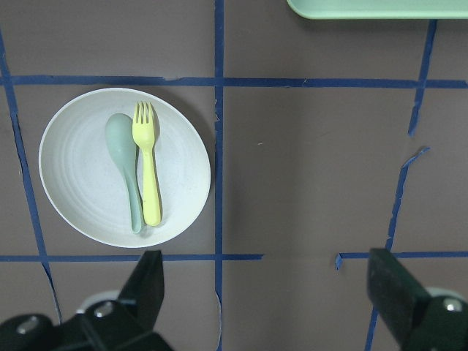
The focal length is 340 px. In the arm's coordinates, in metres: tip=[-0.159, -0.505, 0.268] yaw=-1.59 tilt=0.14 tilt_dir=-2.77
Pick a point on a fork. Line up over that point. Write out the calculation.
Fork: at (143, 133)
Where the gripper would land: (241, 131)
Offset right in the image: about -0.114 m
Offset up in the image: about 0.006 m
Image right, in the arm's axes = (cos(yaw), sin(yaw)) = (cos(-1.59), sin(-1.59)) = (-0.019, -1.000)
Image up, in the arm's axes = (-sin(yaw), cos(yaw)) = (1.000, -0.019)
Move = offset right * image right + offset up * image up = -0.114 * (-0.019, -1.000) + 0.006 * (1.000, -0.019) = (0.008, 0.114) m
Target = tip + move = (-0.159, -0.505) + (0.008, 0.114) = (-0.151, -0.391) m
Distance to move = sqrt(0.008^2 + 0.114^2) = 0.114 m
Lined up before the move (within 0.02 m)? 0.114 >= 0.02, so no
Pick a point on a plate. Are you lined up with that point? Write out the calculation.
Plate: at (82, 180)
Where the gripper would land: (241, 131)
Offset right in the image: about -0.201 m
Offset up in the image: about -0.056 m
Image right, in the arm's axes = (cos(yaw), sin(yaw)) = (cos(-1.59), sin(-1.59)) = (-0.019, -1.000)
Image up, in the arm's axes = (-sin(yaw), cos(yaw)) = (1.000, -0.019)
Move = offset right * image right + offset up * image up = -0.201 * (-0.019, -1.000) + (-0.056) * (1.000, -0.019) = (-0.052, 0.202) m
Target = tip + move = (-0.159, -0.505) + (-0.052, 0.202) = (-0.211, -0.303) m
Distance to move = sqrt((-0.052)^2 + 0.202^2) = 0.209 m
Lined up (within 0.02 m)? 0.209 >= 0.02, so no
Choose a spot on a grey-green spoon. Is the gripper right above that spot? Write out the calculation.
Grey-green spoon: at (119, 139)
Where the gripper would land: (241, 131)
Offset right in the image: about -0.144 m
Offset up in the image: about -0.002 m
Image right, in the arm's axes = (cos(yaw), sin(yaw)) = (cos(-1.59), sin(-1.59)) = (-0.019, -1.000)
Image up, in the arm's axes = (-sin(yaw), cos(yaw)) = (1.000, -0.019)
Move = offset right * image right + offset up * image up = -0.144 * (-0.019, -1.000) + (-0.002) * (1.000, -0.019) = (0.001, 0.144) m
Target = tip + move = (-0.159, -0.505) + (0.001, 0.144) = (-0.158, -0.361) m
Distance to move = sqrt(0.001^2 + 0.144^2) = 0.144 m
Lined up (within 0.02 m)? 0.144 >= 0.02, so no
